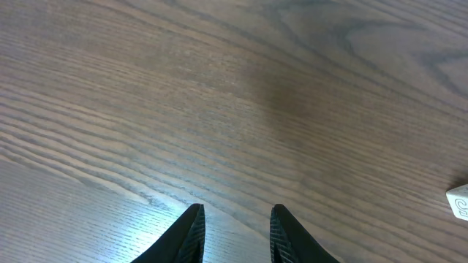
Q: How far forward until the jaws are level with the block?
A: 12.7 centimetres
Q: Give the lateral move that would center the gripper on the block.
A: right 23.8 centimetres
